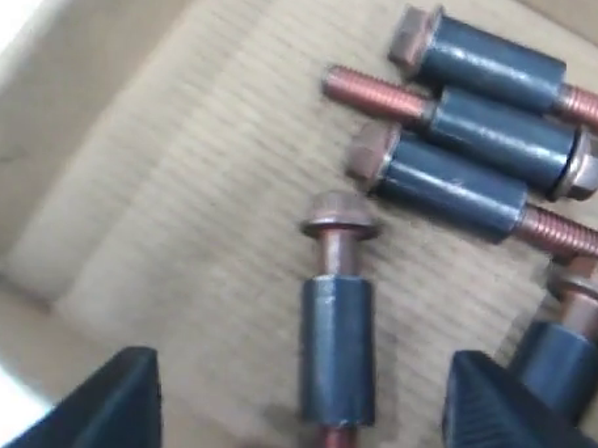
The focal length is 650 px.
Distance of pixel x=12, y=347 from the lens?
It's about 5.1 inches away.
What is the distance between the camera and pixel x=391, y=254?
Approximately 6.6 inches.
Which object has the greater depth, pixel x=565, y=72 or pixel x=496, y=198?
Farther: pixel x=565, y=72
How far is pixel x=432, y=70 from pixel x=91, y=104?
Roughly 3.5 inches.
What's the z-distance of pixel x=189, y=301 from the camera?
Around 6.4 inches.
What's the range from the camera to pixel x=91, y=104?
That's 6.6 inches.
